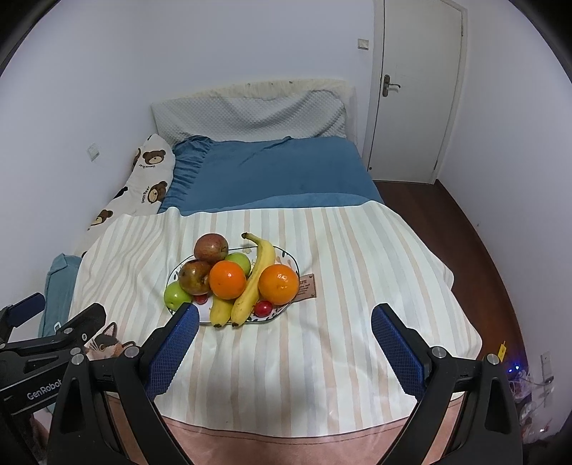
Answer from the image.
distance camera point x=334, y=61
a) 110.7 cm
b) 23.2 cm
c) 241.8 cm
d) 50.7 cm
a)
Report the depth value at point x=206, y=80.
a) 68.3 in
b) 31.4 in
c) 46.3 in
c)
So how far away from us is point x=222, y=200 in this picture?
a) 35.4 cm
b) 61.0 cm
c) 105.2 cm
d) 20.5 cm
c)
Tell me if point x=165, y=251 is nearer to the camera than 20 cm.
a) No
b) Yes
a)
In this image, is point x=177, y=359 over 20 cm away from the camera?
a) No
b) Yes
a)
